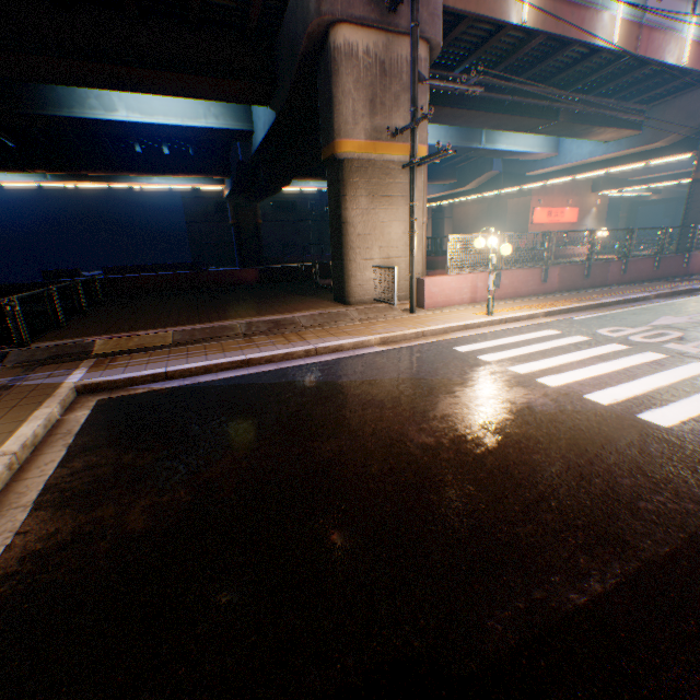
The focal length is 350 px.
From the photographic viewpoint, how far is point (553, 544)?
279 cm

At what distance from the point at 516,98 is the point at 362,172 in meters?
11.6

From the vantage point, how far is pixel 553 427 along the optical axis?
14.7 feet

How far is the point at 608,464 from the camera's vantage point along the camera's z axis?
372cm

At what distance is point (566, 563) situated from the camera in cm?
262

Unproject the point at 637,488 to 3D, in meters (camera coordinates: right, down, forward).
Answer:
(2.75, 1.33, 3.35)

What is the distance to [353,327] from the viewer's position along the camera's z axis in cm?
941

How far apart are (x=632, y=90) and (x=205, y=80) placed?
2105 centimetres

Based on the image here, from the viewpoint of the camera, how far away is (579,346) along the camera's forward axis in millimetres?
7688

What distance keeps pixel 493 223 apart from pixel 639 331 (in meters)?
36.1

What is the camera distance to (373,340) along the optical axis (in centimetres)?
829

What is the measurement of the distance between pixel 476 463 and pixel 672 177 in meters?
43.3

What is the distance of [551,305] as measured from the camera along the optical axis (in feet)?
36.4

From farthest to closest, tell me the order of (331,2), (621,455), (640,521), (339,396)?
1. (331,2)
2. (339,396)
3. (621,455)
4. (640,521)

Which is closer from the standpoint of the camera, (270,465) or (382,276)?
(270,465)

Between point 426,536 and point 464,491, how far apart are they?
2.34 feet

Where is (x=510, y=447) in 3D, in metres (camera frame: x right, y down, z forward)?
(1.87, 1.14, 4.09)

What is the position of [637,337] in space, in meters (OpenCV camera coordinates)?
(6.67, -0.29, 8.12)

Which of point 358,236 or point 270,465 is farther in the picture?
point 358,236

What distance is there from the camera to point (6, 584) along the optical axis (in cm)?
265

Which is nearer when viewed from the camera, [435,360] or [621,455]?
[621,455]

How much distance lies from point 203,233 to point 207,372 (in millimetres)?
45740

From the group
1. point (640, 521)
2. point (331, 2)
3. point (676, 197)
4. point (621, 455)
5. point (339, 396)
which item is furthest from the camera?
point (676, 197)
